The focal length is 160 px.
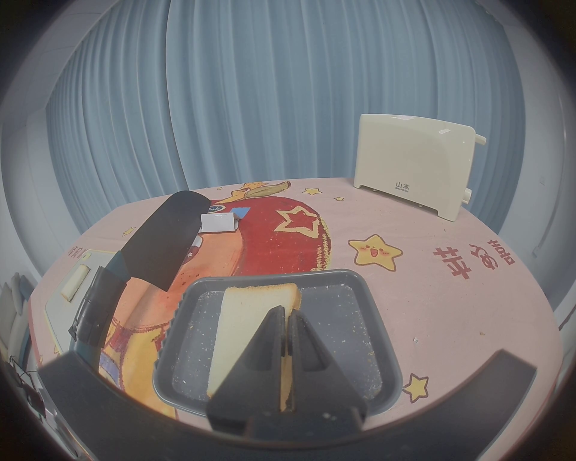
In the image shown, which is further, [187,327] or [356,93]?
[356,93]

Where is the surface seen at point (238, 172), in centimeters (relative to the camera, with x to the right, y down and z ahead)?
(-30.9, -36.2, 90.3)

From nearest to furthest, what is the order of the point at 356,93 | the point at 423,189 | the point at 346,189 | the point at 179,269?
the point at 179,269, the point at 423,189, the point at 346,189, the point at 356,93

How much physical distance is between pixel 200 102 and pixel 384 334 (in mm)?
1110

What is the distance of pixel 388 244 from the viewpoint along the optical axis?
0.169 meters

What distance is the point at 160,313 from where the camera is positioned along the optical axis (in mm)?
114

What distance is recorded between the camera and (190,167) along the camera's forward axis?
2.767 feet

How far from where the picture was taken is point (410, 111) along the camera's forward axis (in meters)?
0.595

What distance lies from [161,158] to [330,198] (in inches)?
45.44

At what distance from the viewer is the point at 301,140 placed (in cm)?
76.2

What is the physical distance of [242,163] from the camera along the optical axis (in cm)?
85.6

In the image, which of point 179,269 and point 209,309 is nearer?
point 209,309

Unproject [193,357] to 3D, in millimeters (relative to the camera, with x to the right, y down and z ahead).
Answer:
(-68, 91, 81)

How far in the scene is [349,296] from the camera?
0.119 meters

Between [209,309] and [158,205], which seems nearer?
[209,309]

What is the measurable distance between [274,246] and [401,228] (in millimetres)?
180

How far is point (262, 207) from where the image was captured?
28.1 centimetres

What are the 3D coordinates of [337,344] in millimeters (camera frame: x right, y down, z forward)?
(34, 77, 89)

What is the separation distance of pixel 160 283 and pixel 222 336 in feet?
0.327

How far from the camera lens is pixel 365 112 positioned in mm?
659

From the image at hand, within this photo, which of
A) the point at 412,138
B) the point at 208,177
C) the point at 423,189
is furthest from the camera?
the point at 208,177

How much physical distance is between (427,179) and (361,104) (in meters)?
0.730

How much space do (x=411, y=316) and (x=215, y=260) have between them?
205 mm
